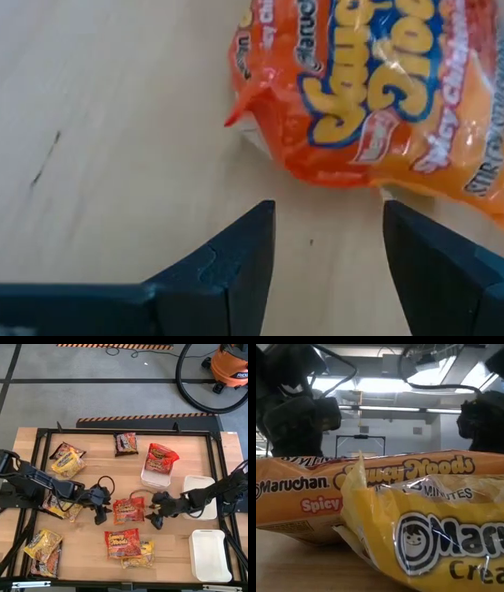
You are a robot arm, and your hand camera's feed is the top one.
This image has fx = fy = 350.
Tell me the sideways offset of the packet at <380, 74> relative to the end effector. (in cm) right 1.8
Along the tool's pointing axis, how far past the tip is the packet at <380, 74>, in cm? 2.2
